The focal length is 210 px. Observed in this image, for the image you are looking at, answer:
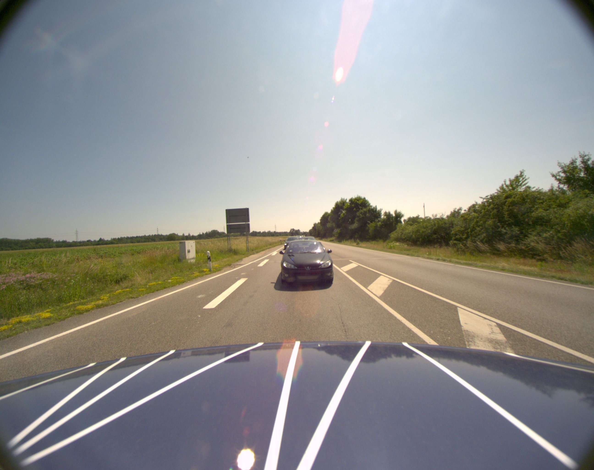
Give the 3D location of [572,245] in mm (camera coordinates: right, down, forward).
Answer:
(13017, 408, 9899)

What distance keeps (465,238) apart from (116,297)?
1944 cm

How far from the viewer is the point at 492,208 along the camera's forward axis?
14053 mm

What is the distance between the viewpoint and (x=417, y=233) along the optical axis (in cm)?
2049

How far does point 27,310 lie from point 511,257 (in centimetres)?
1934

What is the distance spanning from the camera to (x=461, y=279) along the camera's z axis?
23.9 ft

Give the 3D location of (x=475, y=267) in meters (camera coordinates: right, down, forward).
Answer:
(7.88, 1.35, 9.24)

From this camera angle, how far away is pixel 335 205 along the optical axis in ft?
181

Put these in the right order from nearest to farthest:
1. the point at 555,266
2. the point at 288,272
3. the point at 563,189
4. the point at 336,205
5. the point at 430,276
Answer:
the point at 288,272 < the point at 430,276 < the point at 555,266 < the point at 563,189 < the point at 336,205

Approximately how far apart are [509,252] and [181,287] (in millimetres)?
17449

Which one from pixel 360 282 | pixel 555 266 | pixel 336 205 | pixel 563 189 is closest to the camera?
pixel 360 282

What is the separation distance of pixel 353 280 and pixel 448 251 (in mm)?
13172

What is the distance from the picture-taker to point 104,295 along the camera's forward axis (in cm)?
690

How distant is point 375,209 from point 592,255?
2955 centimetres

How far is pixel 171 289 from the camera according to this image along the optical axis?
23.0ft

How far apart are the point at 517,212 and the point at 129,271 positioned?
22640mm

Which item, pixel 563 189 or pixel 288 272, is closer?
pixel 288 272

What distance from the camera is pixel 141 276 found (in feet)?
31.9

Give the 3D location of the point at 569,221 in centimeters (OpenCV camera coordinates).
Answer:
(1282, -75, 985)

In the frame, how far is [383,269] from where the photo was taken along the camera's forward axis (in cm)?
950

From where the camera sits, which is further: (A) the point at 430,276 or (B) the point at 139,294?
(A) the point at 430,276

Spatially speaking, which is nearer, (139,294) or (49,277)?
(139,294)

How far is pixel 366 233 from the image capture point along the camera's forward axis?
37464mm
